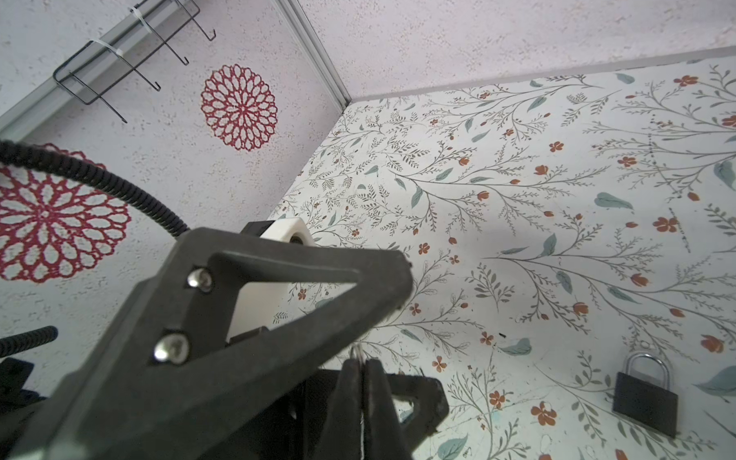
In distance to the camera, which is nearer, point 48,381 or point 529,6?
point 529,6

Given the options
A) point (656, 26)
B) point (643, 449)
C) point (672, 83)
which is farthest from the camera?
point (656, 26)

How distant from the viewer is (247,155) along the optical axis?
0.638 metres

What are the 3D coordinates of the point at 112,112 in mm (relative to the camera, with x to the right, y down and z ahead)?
(-439, -190, 455)

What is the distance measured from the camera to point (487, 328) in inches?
11.41

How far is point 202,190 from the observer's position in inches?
23.09

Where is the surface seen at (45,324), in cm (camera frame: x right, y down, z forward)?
(-54.2, 14.9, 45.7)

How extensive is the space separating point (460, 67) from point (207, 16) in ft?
1.674

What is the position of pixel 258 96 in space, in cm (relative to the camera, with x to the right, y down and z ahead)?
(-25.6, -29.3, 62.7)

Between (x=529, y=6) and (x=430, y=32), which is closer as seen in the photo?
(x=529, y=6)

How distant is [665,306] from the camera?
0.771ft

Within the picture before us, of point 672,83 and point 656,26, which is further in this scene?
point 656,26

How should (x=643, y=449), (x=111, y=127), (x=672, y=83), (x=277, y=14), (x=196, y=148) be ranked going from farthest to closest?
(x=277, y=14) > (x=196, y=148) > (x=111, y=127) > (x=672, y=83) > (x=643, y=449)

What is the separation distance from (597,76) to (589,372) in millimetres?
379

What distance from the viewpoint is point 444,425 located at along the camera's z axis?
26.5 cm

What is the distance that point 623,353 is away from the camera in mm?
233

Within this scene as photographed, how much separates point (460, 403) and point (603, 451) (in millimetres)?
103

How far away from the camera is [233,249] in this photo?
3.62 inches

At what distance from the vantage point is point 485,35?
18.73 inches

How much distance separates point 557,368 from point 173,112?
0.690m

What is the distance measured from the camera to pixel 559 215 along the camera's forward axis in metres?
0.313

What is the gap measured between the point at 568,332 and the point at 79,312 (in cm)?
73.6

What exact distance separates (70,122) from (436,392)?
63.0 centimetres
